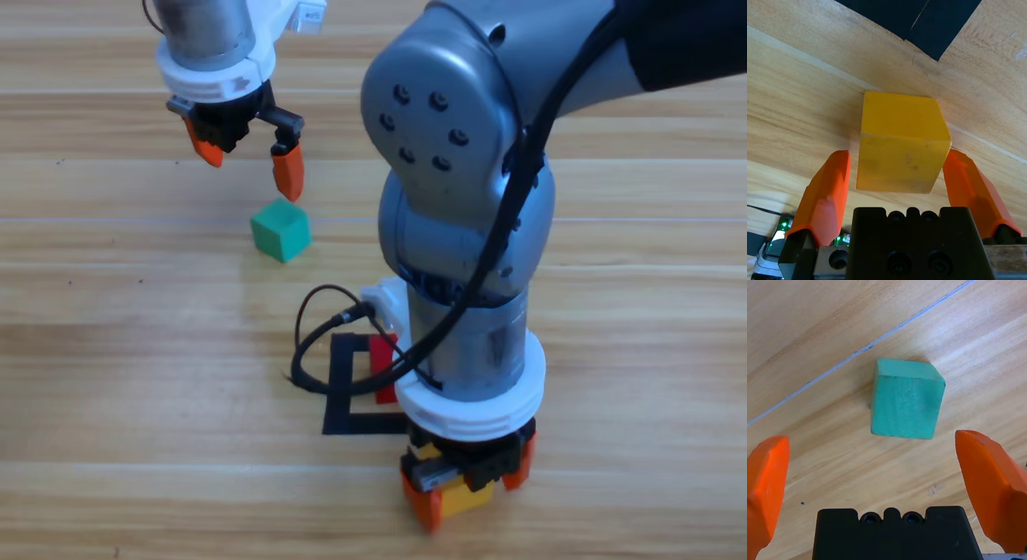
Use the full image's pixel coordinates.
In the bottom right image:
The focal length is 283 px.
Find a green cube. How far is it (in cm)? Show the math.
Pixel: (906, 397)
Edge pixels: (873, 396), (941, 402)
Size in the image = √((941 − 873)² + (402 − 396)²) = 68 px
Real size ≈ 4.2 cm
Distance from the camera = focal length × real size / size in the image = 283 × 4.2 / 68 = 17.5 cm
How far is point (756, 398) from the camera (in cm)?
21.7
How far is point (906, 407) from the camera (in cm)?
17.3
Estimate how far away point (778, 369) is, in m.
0.206
